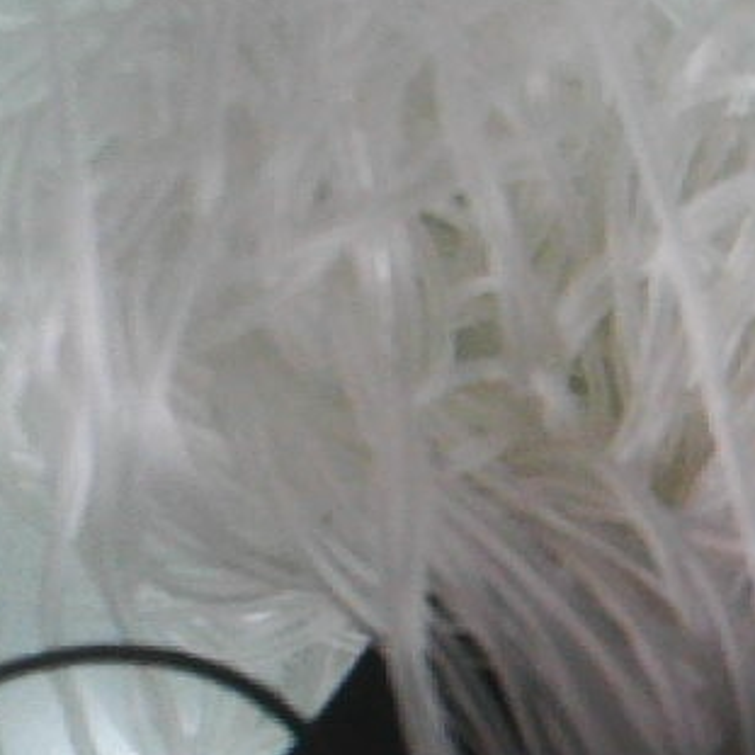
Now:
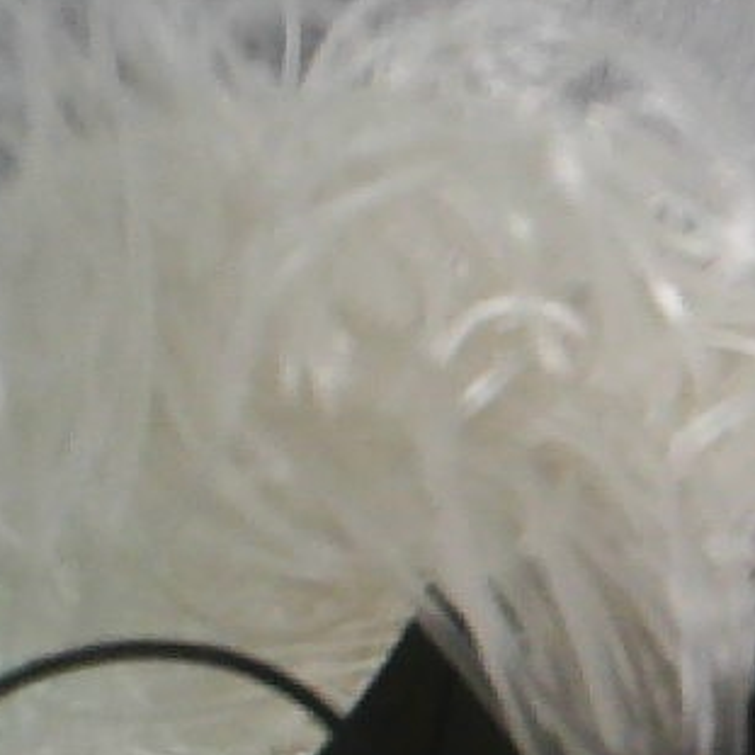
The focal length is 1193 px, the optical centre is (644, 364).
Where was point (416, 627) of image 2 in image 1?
on the gripper
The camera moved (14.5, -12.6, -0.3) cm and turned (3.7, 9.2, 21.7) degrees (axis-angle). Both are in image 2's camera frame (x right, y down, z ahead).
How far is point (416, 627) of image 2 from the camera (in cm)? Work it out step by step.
Same point in image 1: it moves with the camera, so can't triangulate
Estimated depth: about 10.5 cm
